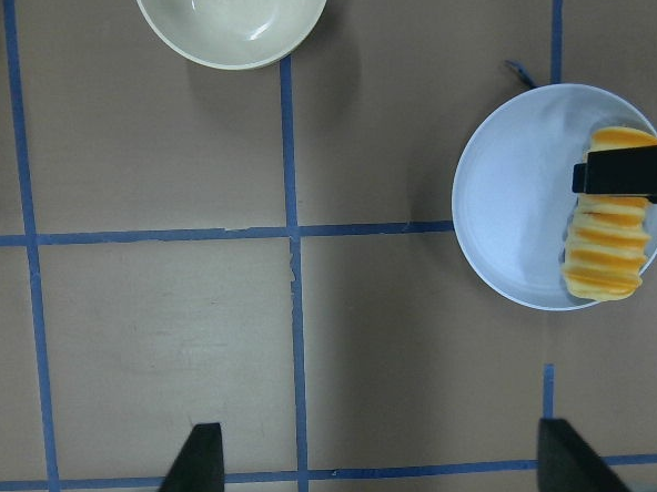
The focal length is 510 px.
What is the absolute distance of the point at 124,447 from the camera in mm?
497

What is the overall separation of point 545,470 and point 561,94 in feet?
1.272

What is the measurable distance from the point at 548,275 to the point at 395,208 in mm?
158

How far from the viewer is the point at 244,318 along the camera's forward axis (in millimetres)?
484

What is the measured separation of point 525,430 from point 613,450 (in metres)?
0.092

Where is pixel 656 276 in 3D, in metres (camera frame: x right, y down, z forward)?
(0.315, 0.029, 0.488)

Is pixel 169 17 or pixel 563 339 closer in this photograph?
pixel 169 17

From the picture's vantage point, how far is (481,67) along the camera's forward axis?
1.516 feet

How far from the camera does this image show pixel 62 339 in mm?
484

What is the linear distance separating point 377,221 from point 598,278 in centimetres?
19.5

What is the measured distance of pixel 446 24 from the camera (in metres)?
0.457

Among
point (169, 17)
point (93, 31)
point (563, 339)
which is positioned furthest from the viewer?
point (563, 339)

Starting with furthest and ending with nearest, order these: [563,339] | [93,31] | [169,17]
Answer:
[563,339] → [93,31] → [169,17]

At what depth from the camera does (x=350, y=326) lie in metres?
0.487

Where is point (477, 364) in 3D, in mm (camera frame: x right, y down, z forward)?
(144, 114, 493)

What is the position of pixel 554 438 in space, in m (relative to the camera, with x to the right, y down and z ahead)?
(0.059, 0.050, 0.133)

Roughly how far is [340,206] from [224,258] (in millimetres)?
117

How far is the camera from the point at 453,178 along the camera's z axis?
1.553ft

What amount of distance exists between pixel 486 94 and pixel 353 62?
124 mm

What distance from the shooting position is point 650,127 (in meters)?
0.443

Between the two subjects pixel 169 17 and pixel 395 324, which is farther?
pixel 395 324

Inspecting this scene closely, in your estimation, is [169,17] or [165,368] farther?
[165,368]

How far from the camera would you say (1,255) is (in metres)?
0.474
